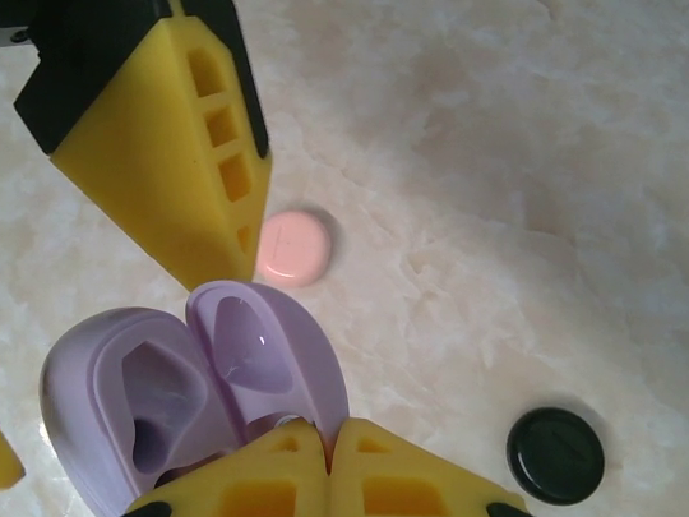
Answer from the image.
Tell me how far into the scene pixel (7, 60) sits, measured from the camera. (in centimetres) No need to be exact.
Approx. 39 centimetres.

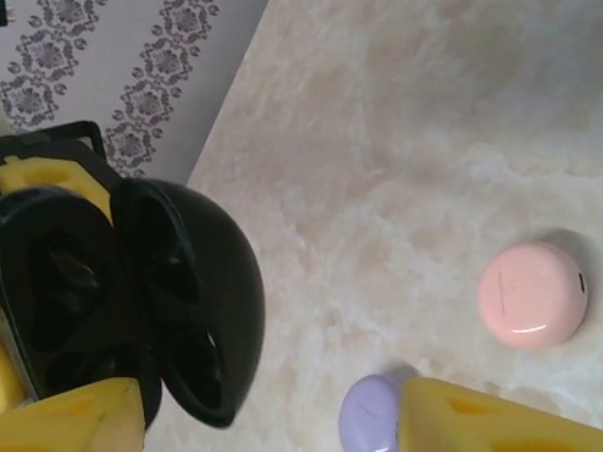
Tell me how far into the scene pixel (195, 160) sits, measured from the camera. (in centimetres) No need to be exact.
Approx. 77 centimetres.

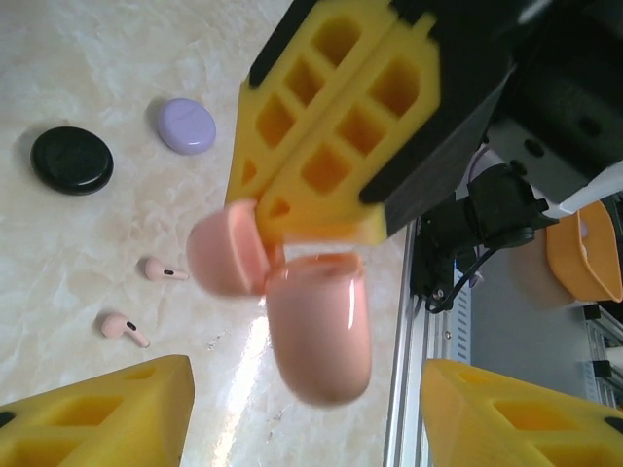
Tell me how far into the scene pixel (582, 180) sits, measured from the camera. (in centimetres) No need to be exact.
Approx. 10 centimetres.

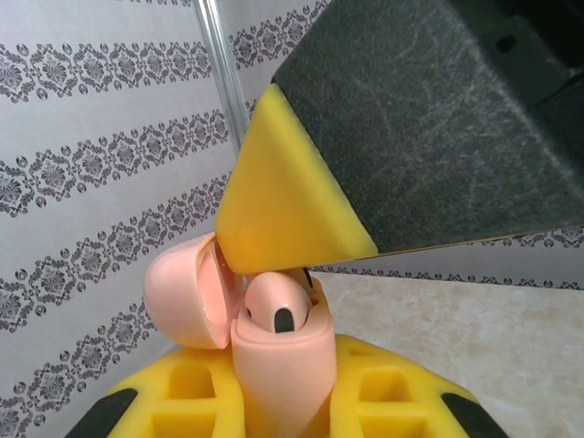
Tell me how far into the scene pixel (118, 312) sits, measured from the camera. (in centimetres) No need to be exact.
Approx. 57 centimetres.

